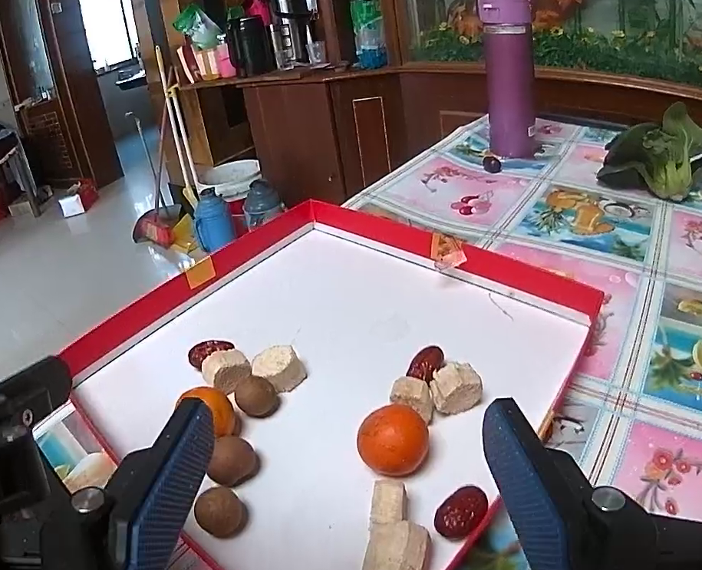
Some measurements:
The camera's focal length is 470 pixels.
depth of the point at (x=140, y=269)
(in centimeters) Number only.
206.4
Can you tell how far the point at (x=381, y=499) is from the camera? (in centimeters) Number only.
18.6
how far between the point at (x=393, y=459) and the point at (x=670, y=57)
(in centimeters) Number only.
140.5
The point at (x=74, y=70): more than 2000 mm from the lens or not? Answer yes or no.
yes
